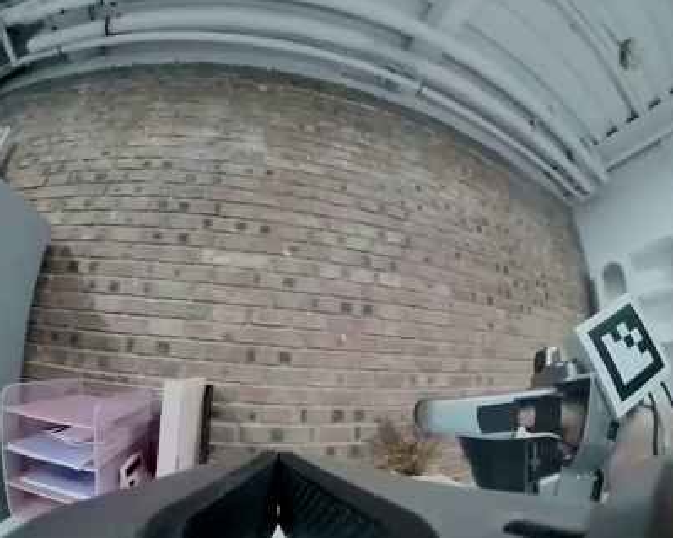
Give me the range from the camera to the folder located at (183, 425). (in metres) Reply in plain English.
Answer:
The scene depth at the folder located at (183, 425) is 0.362 m.
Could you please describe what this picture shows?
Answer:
A wide-angle view shows a brick wall beneath white ceiling pipes, with a tiered paper organizer at the lower left, a dried plant near the bottom, and a device bearing a black-and-white square marker at the right.
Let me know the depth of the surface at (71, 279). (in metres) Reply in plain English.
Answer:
The surface at (71, 279) has a depth from the camera of 0.523 m.
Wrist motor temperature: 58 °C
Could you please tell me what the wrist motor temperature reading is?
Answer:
58 °C
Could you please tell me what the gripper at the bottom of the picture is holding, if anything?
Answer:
Nothing that can be seen.
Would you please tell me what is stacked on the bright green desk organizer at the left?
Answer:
The organizer at the left is actually pink, not green, and it has papers on its shelves.
